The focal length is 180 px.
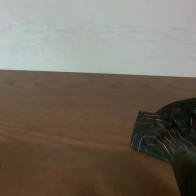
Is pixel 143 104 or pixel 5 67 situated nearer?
pixel 143 104

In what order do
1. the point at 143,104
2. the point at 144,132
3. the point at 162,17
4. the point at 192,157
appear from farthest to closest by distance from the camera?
the point at 162,17, the point at 143,104, the point at 144,132, the point at 192,157

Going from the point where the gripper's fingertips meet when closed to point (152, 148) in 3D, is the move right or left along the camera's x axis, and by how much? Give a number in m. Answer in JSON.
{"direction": "right", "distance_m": 0.103}

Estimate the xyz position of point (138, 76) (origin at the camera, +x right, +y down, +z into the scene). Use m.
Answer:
(0.134, -0.071, 0.594)

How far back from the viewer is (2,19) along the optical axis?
1.732ft

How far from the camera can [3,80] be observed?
55.4cm

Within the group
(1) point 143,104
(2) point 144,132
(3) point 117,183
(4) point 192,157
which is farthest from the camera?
(1) point 143,104

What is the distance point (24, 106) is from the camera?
1.420ft

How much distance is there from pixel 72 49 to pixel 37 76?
5.87 inches

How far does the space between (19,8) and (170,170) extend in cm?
56.4

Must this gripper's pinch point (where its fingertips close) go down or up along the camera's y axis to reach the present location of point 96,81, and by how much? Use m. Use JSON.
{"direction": "up", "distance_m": 0.087}

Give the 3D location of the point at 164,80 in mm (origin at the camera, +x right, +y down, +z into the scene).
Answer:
(209, -54, 573)

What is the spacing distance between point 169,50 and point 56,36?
13.71 inches

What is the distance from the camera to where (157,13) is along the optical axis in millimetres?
496

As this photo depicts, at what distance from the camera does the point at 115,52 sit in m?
0.556

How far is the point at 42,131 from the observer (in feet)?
1.173

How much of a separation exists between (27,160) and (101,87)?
298 millimetres

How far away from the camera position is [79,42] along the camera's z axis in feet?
1.791

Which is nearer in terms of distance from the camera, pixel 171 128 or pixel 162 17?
pixel 171 128

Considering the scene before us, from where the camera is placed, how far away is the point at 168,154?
0.311 m

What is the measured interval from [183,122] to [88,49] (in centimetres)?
33.9

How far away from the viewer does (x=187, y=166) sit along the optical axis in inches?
3.38

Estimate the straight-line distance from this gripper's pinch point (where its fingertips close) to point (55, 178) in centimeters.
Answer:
20.5

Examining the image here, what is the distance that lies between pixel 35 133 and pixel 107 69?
1.078 ft

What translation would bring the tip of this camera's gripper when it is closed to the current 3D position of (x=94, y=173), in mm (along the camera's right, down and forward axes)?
(1, 85, 186)

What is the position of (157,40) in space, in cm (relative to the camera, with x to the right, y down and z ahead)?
(17.2, -16.9, 53.2)

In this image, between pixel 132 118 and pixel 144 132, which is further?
pixel 132 118
